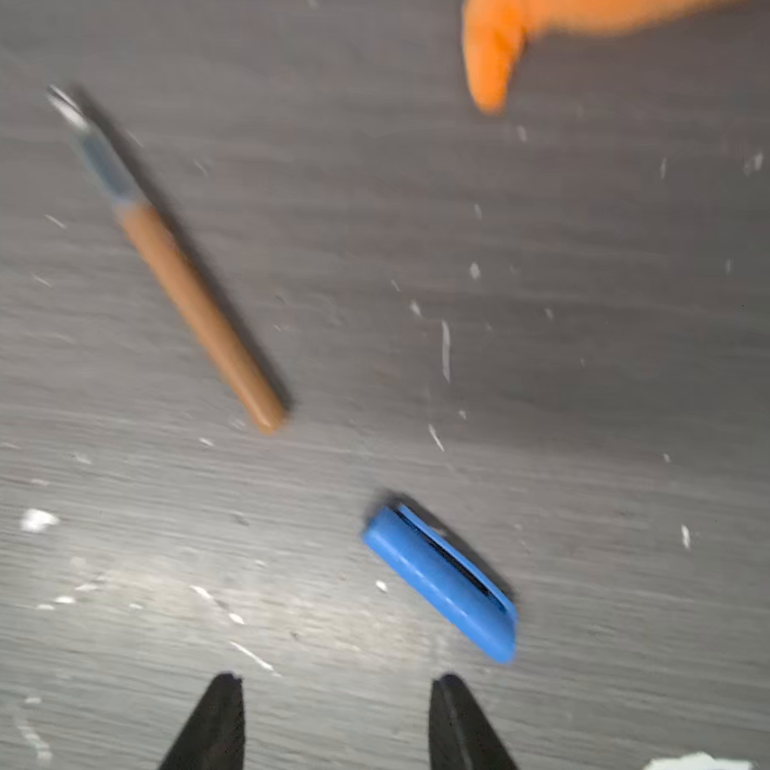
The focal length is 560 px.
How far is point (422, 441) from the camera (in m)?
0.183
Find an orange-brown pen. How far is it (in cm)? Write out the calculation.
Pixel: (145, 226)
Edges: (51, 86), (278, 428)
Span in the image = √((278 − 51)² + (428 − 86)²) = 410 px
True span ≈ 13.1 cm
Depth = focal length × true span / span in the image = 560 × 13.1 / 410 = 17.9 cm
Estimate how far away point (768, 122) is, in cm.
16.5
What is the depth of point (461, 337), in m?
0.179
